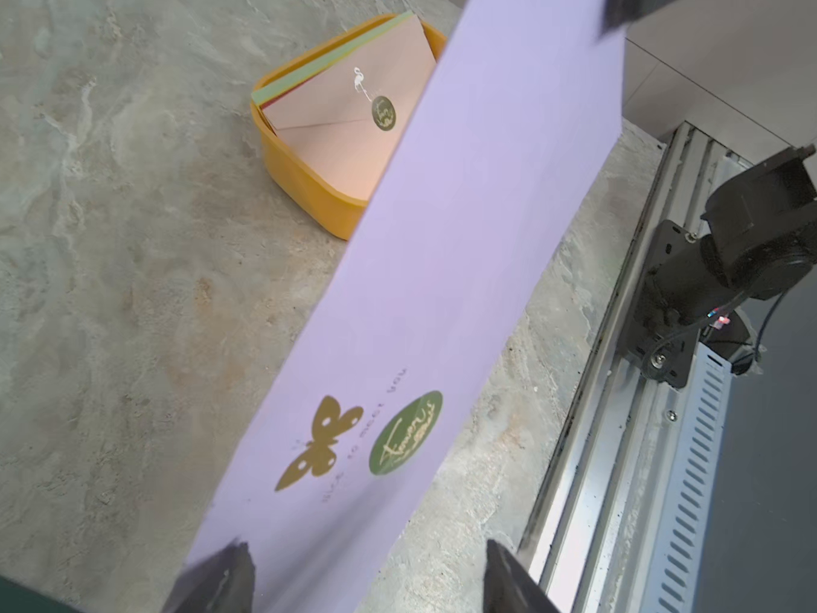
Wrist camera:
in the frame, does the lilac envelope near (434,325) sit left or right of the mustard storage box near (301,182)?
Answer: right
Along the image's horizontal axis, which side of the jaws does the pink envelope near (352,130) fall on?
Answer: left
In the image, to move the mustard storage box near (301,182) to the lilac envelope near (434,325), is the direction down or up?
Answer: down
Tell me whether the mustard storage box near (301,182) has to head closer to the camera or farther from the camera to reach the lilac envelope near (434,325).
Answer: closer
